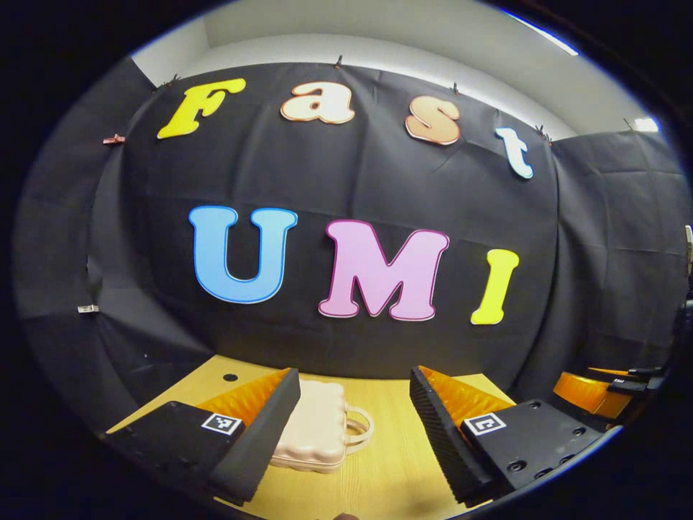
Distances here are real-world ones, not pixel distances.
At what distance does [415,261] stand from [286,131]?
569 mm

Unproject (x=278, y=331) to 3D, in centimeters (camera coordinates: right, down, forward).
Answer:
(-20.7, 24.4, 64.2)

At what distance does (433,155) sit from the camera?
0.591 metres

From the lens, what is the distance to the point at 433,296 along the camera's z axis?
63.7 cm

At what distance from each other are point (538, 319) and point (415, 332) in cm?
56.5

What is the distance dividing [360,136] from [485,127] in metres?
0.476

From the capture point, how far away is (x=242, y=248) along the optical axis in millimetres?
586

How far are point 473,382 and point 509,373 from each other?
0.208 metres

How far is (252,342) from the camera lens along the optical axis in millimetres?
649

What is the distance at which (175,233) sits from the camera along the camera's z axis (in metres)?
0.562

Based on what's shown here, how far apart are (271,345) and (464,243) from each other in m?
0.691

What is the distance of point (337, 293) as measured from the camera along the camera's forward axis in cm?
61.6

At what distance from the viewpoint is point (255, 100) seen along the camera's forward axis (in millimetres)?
530

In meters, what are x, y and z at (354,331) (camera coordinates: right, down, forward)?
(0.021, 0.239, 0.646)

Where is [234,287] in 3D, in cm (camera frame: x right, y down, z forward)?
(-32.0, 8.5, 59.8)

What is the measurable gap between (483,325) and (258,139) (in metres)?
0.975

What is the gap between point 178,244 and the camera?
0.569m

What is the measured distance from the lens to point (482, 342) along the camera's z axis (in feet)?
2.198
